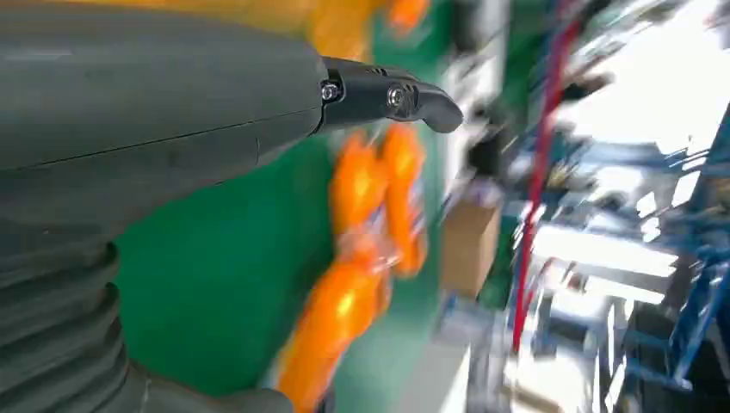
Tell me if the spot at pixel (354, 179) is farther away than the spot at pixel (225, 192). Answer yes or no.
yes
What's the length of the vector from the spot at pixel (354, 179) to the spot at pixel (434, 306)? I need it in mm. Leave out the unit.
581
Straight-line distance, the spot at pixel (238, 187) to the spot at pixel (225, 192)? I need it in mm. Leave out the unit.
15
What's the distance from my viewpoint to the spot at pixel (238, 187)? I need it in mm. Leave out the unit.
363
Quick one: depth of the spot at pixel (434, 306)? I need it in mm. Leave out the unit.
934
